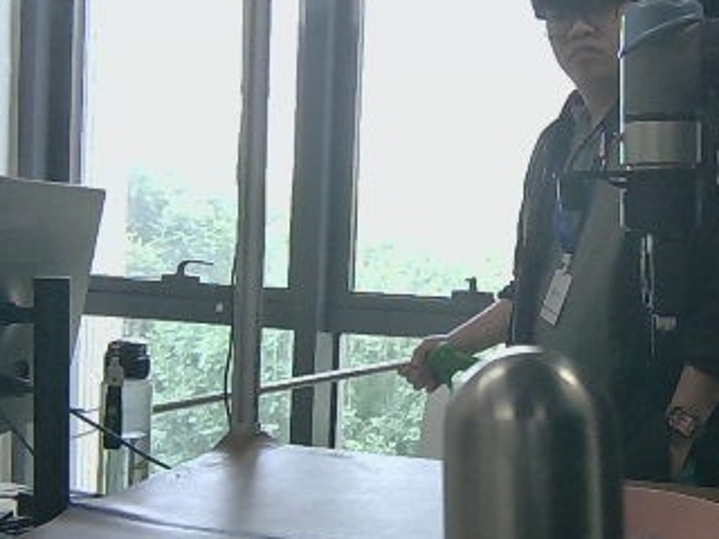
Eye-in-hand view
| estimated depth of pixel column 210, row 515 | 112.0 cm |
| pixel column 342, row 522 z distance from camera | 109.9 cm |
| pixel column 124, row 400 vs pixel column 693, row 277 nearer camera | Pixel column 693, row 277 |
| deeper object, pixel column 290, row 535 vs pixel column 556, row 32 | Pixel column 556, row 32 |
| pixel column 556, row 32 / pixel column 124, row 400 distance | 85.4 cm |
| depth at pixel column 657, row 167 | 97.4 cm |
